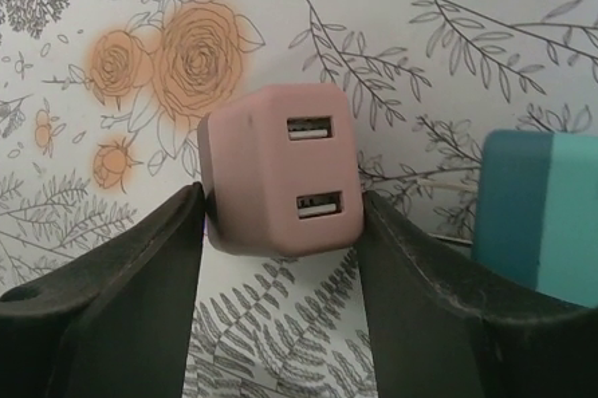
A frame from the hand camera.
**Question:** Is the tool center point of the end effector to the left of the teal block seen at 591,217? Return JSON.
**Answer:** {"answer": true}

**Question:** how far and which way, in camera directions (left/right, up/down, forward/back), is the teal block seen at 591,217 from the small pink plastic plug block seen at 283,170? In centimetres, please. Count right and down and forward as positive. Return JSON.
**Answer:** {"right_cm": 5.9, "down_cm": 0.8, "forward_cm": -1.9}

